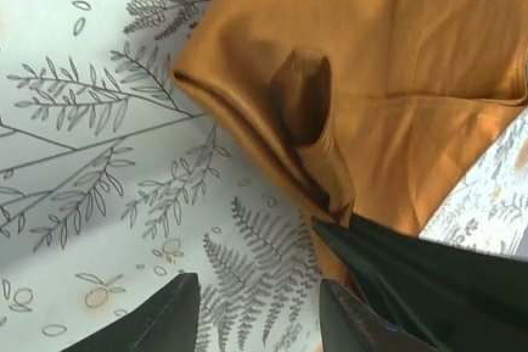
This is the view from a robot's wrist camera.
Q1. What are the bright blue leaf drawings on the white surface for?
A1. The leaf drawings are grey, not blue.

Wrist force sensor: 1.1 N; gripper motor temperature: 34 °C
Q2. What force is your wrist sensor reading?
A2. 1.1 N

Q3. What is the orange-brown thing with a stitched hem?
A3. A piece of cloth.

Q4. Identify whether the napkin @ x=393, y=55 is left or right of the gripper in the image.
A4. right

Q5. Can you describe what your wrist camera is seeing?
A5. A folded piece of fabric and a dark, tapering object lie over a pale surface printed with plants, with two dark gripper fingertips at the bottom edge.

